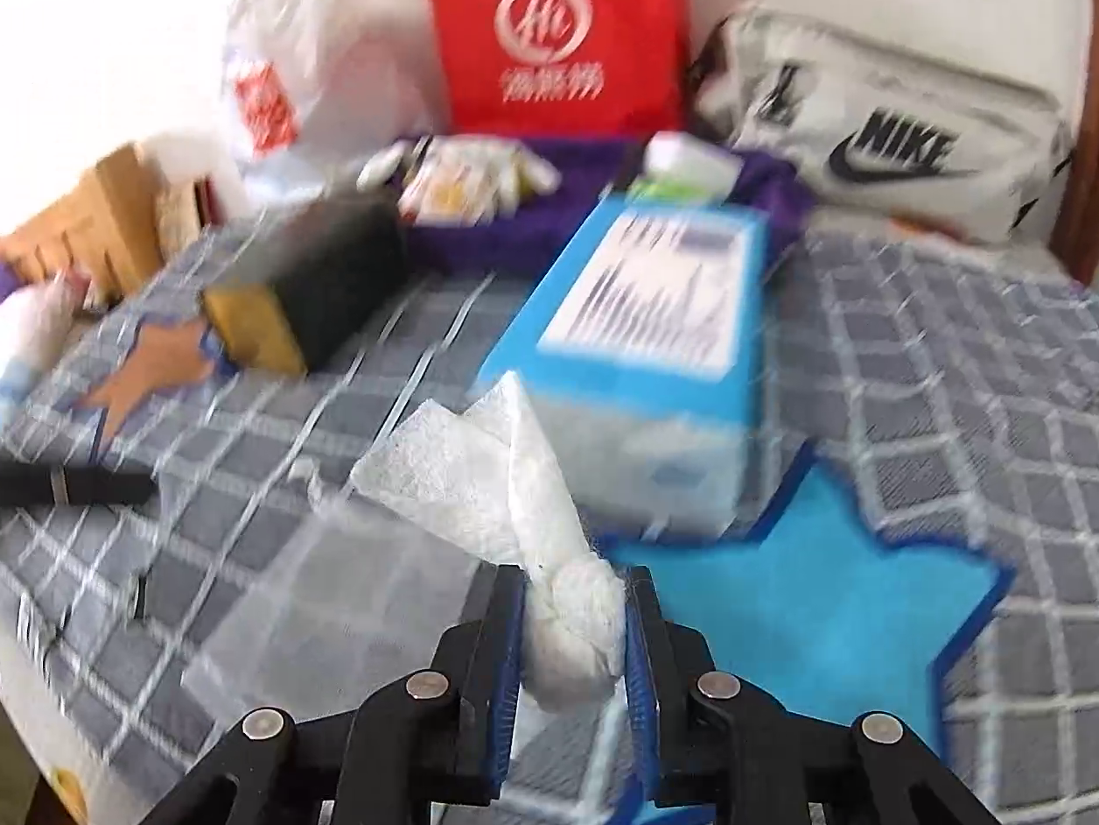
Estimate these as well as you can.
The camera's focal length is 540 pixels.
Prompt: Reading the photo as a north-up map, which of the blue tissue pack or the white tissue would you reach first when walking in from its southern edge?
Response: the white tissue

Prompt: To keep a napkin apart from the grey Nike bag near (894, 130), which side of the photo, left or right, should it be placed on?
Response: left

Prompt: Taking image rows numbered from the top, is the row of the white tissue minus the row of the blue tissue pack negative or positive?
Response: positive

